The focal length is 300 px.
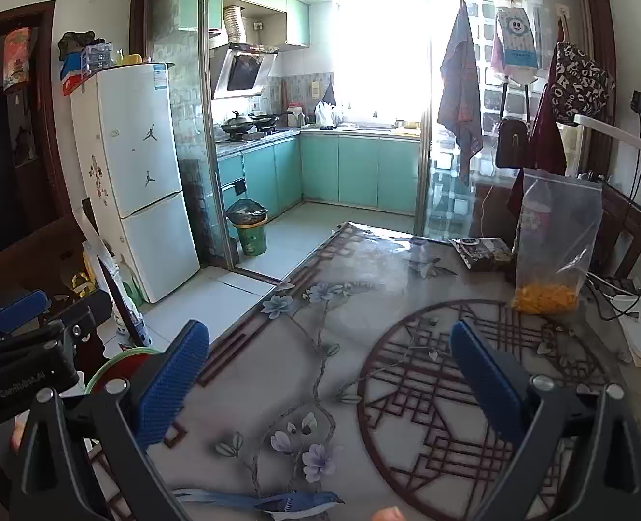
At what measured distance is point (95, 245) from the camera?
23.62 inches

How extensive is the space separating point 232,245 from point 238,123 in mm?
1119

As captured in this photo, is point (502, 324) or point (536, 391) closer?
point (536, 391)

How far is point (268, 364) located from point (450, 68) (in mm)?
1082

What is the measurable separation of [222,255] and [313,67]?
2.38 metres

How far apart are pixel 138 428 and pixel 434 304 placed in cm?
52.8

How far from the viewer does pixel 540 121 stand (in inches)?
28.31

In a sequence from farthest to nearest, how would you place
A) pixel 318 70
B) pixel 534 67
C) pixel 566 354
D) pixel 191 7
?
pixel 318 70 → pixel 191 7 → pixel 534 67 → pixel 566 354

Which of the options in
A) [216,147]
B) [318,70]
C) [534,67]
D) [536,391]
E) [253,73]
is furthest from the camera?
[318,70]

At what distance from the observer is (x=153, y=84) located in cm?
127.8

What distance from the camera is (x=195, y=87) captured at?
57.45 inches

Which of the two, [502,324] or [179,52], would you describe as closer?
[502,324]

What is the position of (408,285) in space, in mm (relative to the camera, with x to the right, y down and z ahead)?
(177, 51, 580)

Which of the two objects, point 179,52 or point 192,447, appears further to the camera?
point 179,52

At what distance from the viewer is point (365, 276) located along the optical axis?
2.019 ft

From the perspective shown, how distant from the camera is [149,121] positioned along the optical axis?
1353 millimetres

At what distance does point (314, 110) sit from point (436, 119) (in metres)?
2.45

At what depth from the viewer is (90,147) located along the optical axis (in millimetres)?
1244

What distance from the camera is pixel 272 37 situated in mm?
2435

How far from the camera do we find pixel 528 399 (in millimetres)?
64

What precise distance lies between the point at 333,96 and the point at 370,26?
919 mm

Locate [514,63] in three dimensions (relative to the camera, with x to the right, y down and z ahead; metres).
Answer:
(0.641, -0.638, 0.660)

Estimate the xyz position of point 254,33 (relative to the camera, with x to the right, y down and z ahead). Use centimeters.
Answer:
(-72.2, -235.5, 238.3)
